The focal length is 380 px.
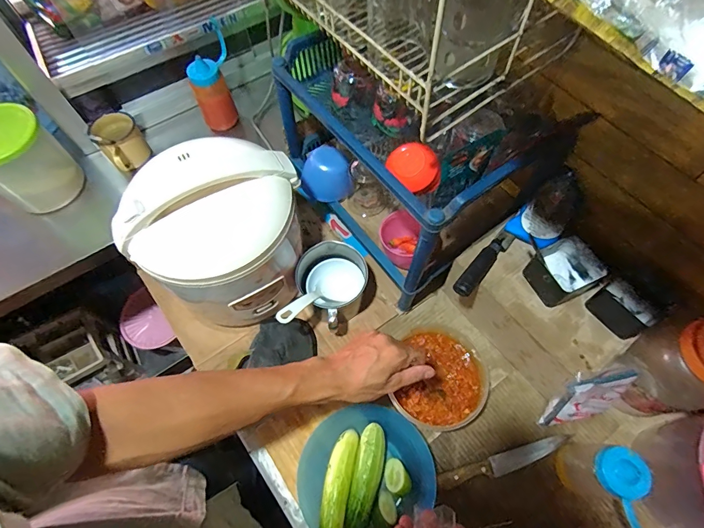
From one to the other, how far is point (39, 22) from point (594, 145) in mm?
1188

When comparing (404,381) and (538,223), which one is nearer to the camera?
(404,381)

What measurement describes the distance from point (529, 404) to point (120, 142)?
875 millimetres

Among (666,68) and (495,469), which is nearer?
(666,68)

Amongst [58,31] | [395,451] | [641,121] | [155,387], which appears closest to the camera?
[155,387]

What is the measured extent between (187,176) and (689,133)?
0.621 m

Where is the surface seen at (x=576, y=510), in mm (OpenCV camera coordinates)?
(337, 371, 571)

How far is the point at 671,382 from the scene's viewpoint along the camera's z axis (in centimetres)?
53.0

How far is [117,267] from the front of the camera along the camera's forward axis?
1074mm

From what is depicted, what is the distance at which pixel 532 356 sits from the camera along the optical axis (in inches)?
23.87

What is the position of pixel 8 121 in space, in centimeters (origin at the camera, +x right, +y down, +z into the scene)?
(-59.3, -24.5, 65.5)

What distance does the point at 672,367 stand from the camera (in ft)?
1.695

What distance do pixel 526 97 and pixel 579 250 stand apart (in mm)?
244

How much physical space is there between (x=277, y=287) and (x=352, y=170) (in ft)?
0.789

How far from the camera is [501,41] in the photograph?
39.1cm

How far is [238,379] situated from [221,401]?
0.027 metres

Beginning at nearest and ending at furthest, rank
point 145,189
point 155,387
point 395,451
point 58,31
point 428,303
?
1. point 155,387
2. point 145,189
3. point 395,451
4. point 428,303
5. point 58,31

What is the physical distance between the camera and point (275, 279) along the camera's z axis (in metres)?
0.603

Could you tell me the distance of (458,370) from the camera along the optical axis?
0.614m

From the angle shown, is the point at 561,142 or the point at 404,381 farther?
the point at 561,142

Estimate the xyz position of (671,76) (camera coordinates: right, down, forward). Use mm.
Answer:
(160, -94, 190)

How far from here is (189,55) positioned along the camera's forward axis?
79.0cm

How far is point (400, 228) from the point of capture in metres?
0.668
